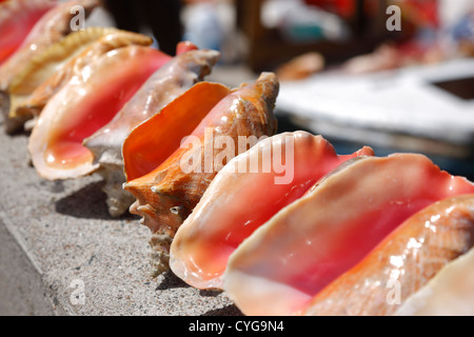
Who's farther from the camera here, the pink conch shell at x=248, y=201 or the surface at x=85, y=95?
the surface at x=85, y=95
Tell me the distance between the camera and the surface at x=273, y=196. No need to be exact.
72 cm
Guess how far the surface at x=117, y=41 is from the lens. No need to be exact.
99 cm
